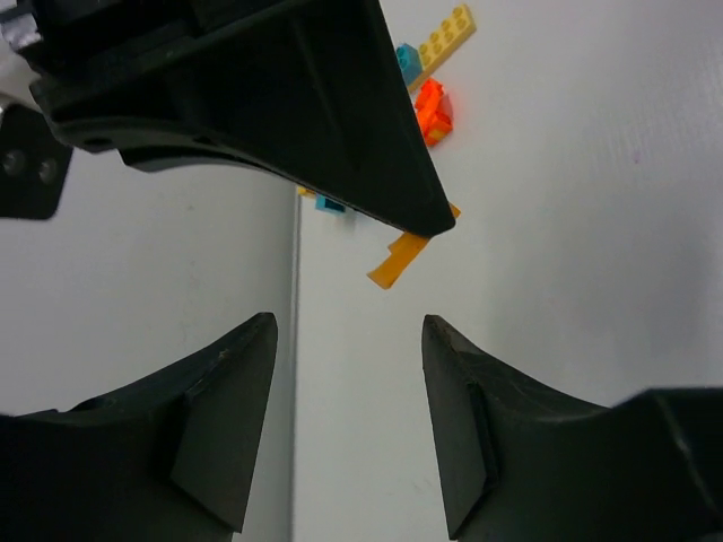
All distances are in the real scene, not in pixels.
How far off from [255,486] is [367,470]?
223 millimetres

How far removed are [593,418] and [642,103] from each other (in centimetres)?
31.8

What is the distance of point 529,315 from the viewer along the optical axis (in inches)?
12.93

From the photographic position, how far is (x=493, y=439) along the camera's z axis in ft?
0.227

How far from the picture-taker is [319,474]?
20.10 inches

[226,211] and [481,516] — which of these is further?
[226,211]

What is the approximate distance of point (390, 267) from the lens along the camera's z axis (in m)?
0.159

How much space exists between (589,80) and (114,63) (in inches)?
12.39

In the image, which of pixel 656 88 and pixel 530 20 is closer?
pixel 656 88

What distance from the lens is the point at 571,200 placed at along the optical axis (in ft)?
1.034

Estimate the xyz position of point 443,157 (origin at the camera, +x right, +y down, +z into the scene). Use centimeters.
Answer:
(7.6, -11.5, 42.4)

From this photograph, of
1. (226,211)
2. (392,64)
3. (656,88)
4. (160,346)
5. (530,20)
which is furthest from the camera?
(226,211)

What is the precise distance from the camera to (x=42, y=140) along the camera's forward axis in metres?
0.164

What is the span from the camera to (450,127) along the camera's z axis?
41.7 centimetres

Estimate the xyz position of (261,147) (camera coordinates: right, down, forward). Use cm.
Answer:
(-3.2, -4.0, 13.5)

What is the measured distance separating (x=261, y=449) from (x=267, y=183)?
39.5 cm

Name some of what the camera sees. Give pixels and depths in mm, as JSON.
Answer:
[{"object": "held lego", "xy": [397, 256], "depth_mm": 157}, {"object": "yellow plate", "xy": [446, 32], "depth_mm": 427}]

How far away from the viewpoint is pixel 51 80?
0.119 meters
